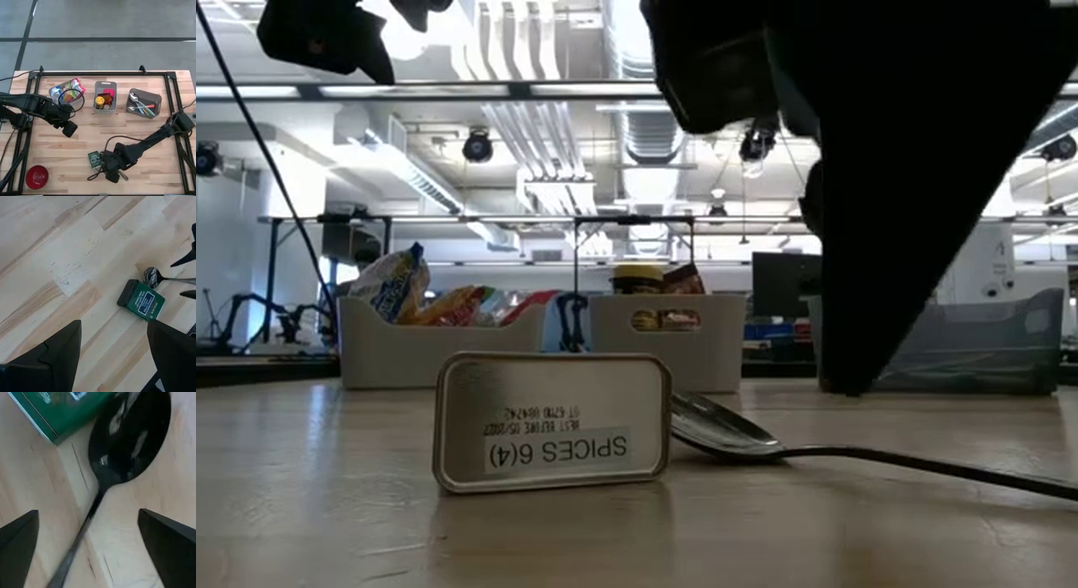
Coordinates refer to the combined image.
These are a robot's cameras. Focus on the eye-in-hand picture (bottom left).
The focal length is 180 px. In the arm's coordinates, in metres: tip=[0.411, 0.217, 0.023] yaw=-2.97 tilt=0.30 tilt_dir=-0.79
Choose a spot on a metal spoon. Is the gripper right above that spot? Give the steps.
Metal spoon: pixel (131, 432)
Where the gripper would land: (95, 510)
Gap right in the image ≈ 0.021 m
Gap up in the image ≈ 0.052 m
Image right, in the arm's axes = (cos(yaw), sin(yaw)) = (cos(-2.97), sin(-2.97)) = (-0.985, -0.171)
Image up, in the arm's axes = (-sin(yaw), cos(yaw)) = (0.171, -0.985)
Move = gap right × image right + gap up × image up = 0.021 × (-0.985, -0.171) + 0.052 × (0.171, -0.985) = (-0.012, -0.055) m
Target = tip + move = (0.411, 0.217) + (-0.012, -0.055) = (0.399, 0.162) m
Distance to move = √((-0.012)² + (-0.055)²) = 0.056 m
Lined up (within 0.02 m)? 0.056 ≥ 0.02, so no
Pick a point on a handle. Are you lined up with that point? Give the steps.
Handle: pixel (82, 534)
Where the gripper would land: (95, 510)
Gap right in the image ≈ -0.010 m
Gap up in the image ≈ -0.019 m
Image right, in the arm's axes = (cos(yaw), sin(yaw)) = (cos(-2.97), sin(-2.97)) = (-0.985, -0.171)
Image up, in the arm's axes = (-sin(yaw), cos(yaw)) = (0.171, -0.985)
Move = gap right × image right + gap up × image up = -0.010 × (-0.985, -0.171) + (-0.019) × (0.171, -0.985) = (0.007, 0.020) m
Target = tip + move = (0.411, 0.217) + (0.007, 0.020) = (0.418, 0.237) m
Distance to move = √(0.007² + 0.020²) = 0.021 m
Lined up (within 0.02 m)? 0.021 ≥ 0.02, so no
